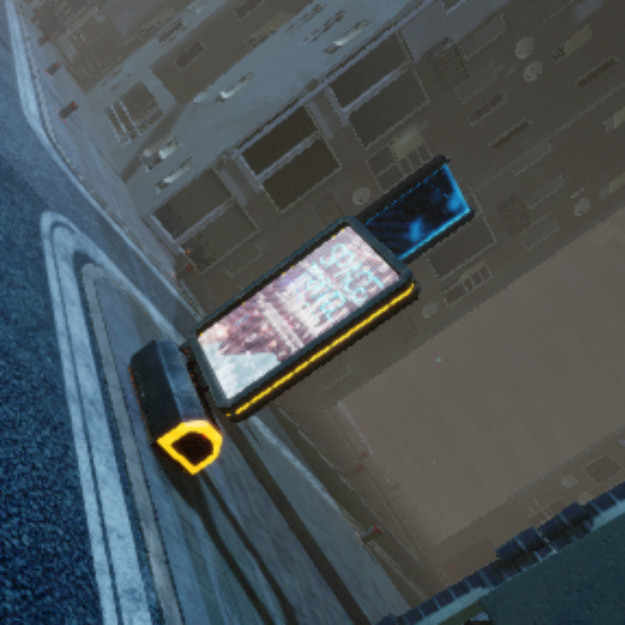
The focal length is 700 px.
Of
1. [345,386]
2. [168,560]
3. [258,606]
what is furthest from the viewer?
[345,386]

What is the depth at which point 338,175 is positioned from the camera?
838 inches

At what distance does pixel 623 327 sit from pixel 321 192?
3774 centimetres

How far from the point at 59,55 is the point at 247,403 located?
96.8ft

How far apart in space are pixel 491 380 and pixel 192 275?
119 feet

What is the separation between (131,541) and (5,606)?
7.11ft

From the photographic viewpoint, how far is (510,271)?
28236mm

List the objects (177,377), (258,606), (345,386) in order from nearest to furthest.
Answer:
(258,606) < (177,377) < (345,386)

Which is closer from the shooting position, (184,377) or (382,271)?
(184,377)

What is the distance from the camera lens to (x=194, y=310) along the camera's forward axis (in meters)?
17.9

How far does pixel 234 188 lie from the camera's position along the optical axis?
2013 centimetres

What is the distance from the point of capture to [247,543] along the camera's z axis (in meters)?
8.56

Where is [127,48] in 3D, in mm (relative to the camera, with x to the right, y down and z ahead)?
(-8418, -11861, 30706)

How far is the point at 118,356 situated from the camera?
28.6 feet

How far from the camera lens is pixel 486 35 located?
21.1 m

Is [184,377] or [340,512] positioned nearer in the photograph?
[184,377]

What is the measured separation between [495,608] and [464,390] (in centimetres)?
4811

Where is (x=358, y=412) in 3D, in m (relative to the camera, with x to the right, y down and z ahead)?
(3.02, 7.65, 54.50)

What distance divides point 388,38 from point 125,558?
1710 cm

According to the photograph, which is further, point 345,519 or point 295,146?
point 295,146

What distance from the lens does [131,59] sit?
29.3 metres

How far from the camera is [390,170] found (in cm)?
2402

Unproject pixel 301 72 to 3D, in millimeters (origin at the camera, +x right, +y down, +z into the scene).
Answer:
(-467, -6675, 20091)
